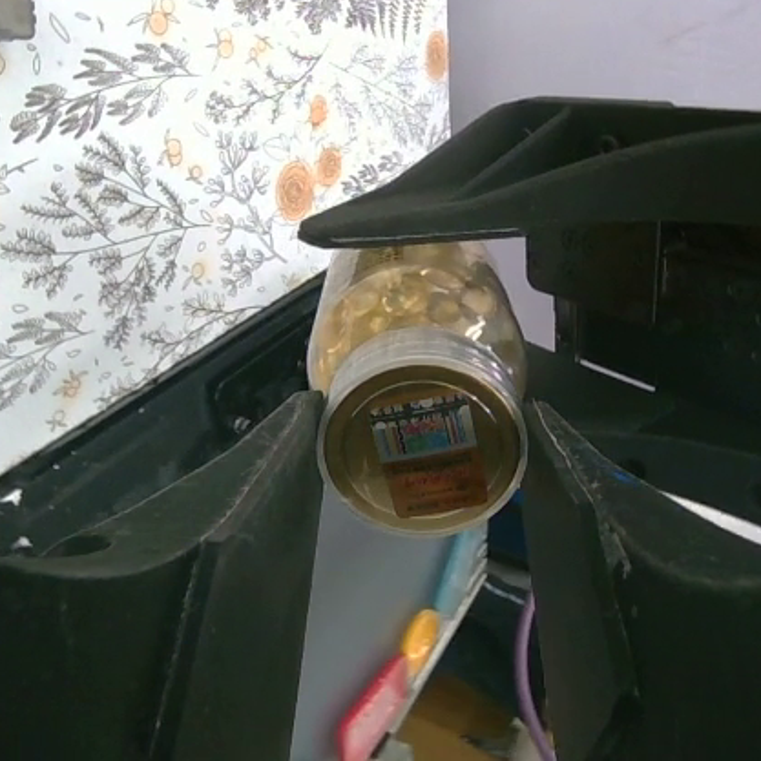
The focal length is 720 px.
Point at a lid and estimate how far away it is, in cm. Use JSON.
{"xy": [420, 437], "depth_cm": 13.1}
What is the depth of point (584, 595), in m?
0.086
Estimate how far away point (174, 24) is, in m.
0.356
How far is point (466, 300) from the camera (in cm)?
15.3
